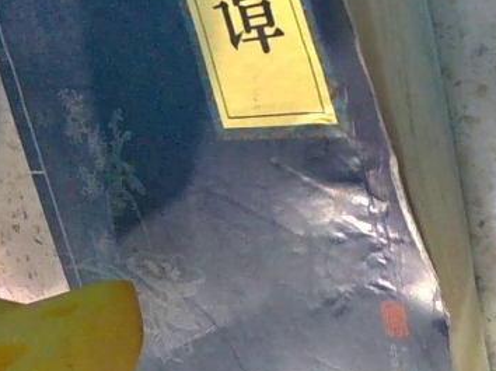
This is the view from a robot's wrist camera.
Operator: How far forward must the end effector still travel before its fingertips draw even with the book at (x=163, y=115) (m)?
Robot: In the gripper's forward direction, the gap from the tips to the book at (x=163, y=115) measures 0.045 m.
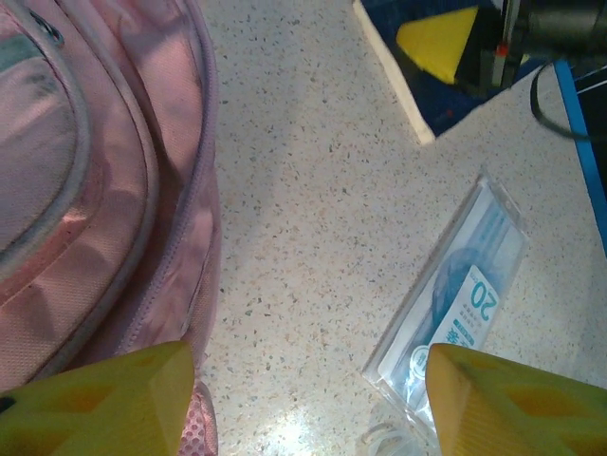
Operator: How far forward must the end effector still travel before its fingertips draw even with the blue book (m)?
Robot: In the gripper's forward direction, the gap from the tips to the blue book measures 0.279 m.
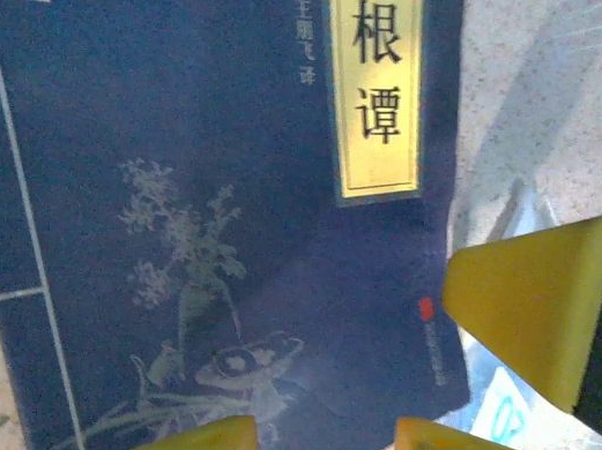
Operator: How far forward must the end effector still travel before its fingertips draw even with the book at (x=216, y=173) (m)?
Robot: In the gripper's forward direction, the gap from the tips to the book at (x=216, y=173) measures 0.039 m.
